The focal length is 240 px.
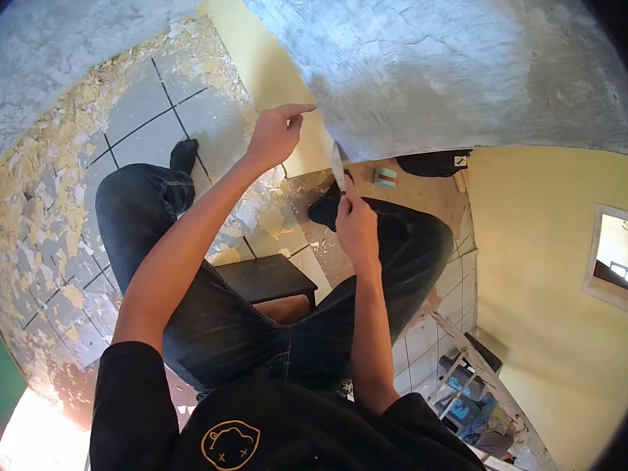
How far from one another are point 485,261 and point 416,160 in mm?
889

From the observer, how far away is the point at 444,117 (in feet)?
0.724

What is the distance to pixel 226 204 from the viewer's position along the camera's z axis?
0.973 feet

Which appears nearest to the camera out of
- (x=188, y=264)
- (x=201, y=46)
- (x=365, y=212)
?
(x=188, y=264)

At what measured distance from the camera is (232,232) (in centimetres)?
82.0

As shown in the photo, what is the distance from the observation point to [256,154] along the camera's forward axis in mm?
304

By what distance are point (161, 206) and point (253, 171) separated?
5.44 inches

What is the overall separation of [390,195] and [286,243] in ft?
1.674

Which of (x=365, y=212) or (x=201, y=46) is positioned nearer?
(x=365, y=212)

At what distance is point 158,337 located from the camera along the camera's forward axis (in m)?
0.226

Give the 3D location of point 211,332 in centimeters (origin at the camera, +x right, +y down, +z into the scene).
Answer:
(-16.6, 16.0, 34.9)

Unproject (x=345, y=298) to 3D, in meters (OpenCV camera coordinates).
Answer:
(0.067, 0.131, 0.493)

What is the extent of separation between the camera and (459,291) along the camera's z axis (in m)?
1.373

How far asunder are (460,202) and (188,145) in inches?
54.87

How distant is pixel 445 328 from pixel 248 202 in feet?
3.263

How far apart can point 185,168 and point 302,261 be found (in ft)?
1.807

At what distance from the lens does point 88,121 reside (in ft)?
1.680

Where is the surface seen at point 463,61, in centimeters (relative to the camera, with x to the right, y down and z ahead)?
(15.0, -16.9, 15.5)

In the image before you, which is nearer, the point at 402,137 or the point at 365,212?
the point at 402,137

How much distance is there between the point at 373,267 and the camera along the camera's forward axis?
355 millimetres

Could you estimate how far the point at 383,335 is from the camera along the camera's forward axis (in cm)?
36.3

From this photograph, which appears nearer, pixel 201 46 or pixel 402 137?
pixel 402 137

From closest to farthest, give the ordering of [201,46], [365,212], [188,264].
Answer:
[188,264]
[365,212]
[201,46]
